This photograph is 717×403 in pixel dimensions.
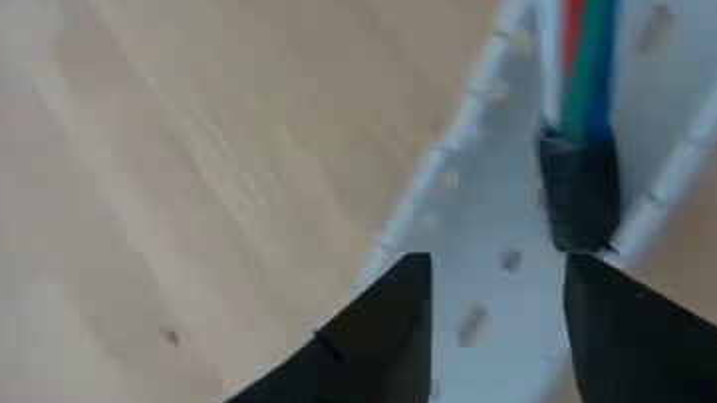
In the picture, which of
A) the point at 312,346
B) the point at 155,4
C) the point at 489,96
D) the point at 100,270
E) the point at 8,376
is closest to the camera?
the point at 312,346

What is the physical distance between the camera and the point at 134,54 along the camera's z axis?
0.808 ft

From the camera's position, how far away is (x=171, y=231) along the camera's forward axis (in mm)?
248

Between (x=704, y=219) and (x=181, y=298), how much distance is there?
7.18 inches

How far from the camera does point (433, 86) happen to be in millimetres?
192

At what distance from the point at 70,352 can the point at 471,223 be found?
0.18 m

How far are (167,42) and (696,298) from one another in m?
0.19

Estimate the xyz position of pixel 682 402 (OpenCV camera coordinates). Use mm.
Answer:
(33, 21, 63)

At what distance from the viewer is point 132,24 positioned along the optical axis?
9.64 inches

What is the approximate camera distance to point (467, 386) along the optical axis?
0.20 meters

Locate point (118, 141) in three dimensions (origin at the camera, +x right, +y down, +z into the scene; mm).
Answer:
(-89, -23, 255)

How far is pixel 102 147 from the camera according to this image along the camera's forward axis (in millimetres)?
260

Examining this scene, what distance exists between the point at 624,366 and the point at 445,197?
0.12 metres

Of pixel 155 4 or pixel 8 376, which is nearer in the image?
pixel 155 4

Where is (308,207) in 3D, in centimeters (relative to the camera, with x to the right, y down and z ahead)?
(-1.6, 0.2, 21.9)

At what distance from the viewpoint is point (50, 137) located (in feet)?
0.89

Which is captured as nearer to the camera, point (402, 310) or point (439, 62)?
point (402, 310)

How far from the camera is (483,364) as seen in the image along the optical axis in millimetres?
197

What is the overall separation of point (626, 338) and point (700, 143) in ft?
0.33

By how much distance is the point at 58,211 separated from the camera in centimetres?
27.5

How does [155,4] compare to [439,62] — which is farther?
[155,4]

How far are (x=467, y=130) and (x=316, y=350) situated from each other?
0.13m

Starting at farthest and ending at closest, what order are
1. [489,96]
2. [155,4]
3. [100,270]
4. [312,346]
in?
[100,270]
[155,4]
[489,96]
[312,346]
